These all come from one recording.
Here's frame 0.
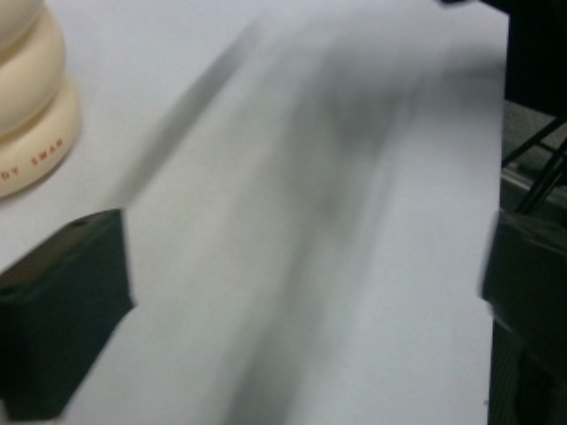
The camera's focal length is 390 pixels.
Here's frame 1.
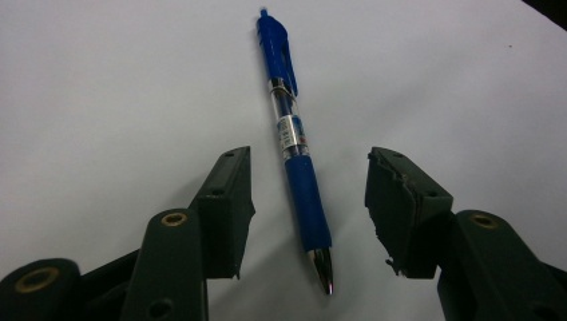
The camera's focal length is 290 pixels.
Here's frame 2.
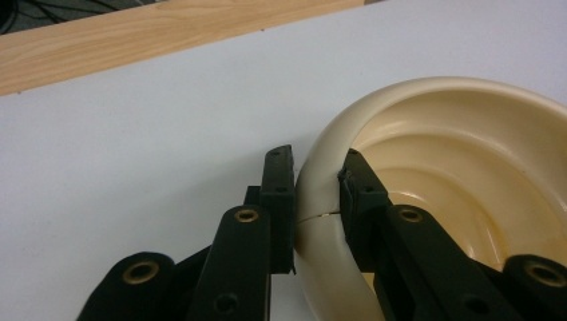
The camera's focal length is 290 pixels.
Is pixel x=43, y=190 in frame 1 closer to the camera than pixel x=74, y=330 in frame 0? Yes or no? No
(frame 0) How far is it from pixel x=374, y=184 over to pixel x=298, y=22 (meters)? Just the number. 0.164
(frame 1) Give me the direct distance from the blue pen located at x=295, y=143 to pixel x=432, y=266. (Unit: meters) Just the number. 0.070
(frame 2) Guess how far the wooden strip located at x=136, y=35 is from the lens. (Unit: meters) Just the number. 0.279
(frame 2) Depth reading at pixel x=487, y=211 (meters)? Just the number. 0.156
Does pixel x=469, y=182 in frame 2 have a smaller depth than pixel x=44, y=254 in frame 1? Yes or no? No
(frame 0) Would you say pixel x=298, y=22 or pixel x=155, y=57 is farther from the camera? pixel x=298, y=22
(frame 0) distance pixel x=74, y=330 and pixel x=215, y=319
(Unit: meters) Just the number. 0.099
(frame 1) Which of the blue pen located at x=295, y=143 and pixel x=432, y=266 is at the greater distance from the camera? blue pen located at x=295, y=143
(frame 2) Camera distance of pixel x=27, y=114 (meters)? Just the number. 0.212
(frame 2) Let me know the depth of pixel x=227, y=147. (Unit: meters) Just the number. 0.208
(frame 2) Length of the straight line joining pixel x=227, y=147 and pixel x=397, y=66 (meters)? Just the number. 0.164
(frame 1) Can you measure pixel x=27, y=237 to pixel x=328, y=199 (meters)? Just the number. 0.115
